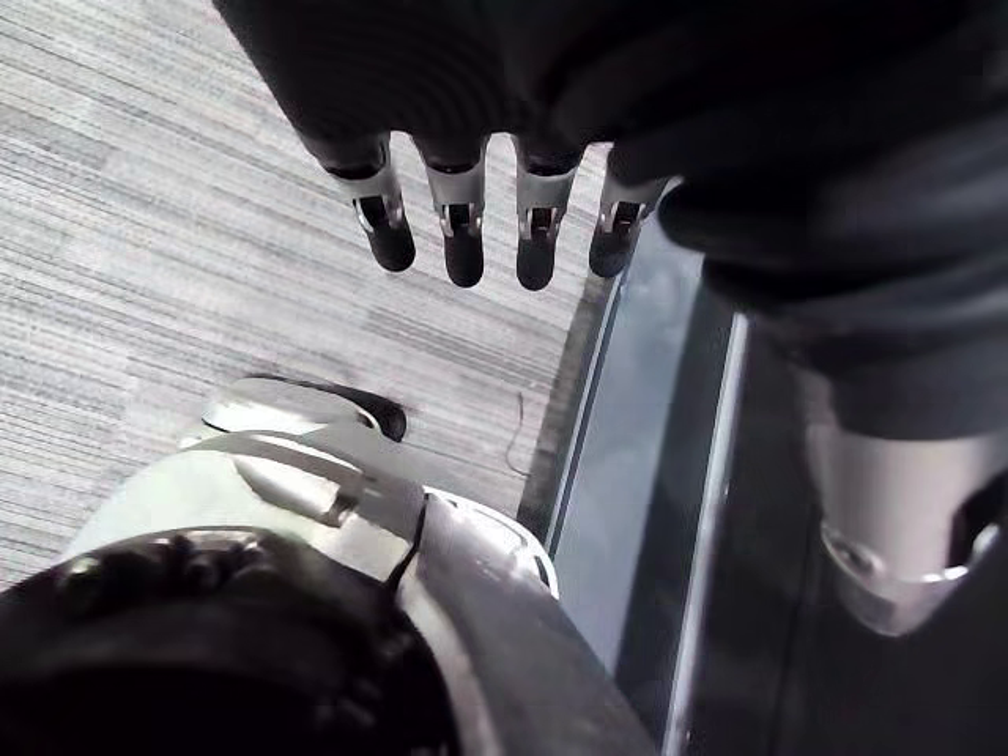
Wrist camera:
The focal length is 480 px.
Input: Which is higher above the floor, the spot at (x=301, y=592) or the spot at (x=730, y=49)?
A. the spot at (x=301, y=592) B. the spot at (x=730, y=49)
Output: B.
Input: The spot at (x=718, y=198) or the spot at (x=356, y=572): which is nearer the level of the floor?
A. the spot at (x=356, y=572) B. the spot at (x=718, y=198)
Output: A.
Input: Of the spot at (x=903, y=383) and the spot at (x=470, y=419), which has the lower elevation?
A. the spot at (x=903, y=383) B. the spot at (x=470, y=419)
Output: B.
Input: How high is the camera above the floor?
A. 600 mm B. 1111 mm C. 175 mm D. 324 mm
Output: A.
